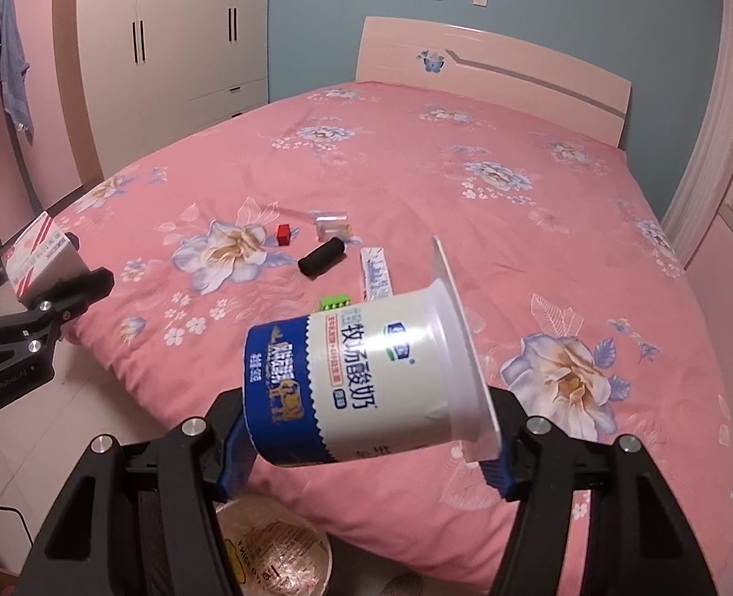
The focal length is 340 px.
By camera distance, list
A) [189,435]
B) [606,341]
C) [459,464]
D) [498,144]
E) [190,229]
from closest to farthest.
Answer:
1. [189,435]
2. [459,464]
3. [606,341]
4. [190,229]
5. [498,144]

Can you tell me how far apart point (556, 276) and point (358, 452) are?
0.63m

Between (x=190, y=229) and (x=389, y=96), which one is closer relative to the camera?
(x=190, y=229)

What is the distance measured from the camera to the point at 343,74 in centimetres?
203.5

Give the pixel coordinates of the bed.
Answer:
(478, 183)

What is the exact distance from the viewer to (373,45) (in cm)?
176.2

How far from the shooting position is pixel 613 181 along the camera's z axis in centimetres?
107.0

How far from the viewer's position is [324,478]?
0.31m

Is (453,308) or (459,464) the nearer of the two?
(453,308)

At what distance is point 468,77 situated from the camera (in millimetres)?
1661

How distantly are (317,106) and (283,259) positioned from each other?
113.1cm

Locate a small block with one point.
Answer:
(284,232)

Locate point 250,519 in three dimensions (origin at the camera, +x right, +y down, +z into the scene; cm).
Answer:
(-24.0, 46.7, 56.1)

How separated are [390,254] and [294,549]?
72.9 cm

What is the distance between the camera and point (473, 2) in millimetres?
1354

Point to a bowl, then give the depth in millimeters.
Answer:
(276,560), 606 millimeters

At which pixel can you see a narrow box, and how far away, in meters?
[377,273], 0.501 meters

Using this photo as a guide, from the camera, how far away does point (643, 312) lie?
20.35 inches

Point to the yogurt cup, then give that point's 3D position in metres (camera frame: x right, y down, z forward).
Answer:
(369, 385), at (0.001, 0.021, 0.079)

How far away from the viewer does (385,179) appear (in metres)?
0.82

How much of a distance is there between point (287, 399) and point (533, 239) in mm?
727

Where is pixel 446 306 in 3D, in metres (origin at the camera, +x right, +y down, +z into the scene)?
(0.021, 0.002, 0.085)

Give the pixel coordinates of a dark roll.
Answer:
(321, 258)
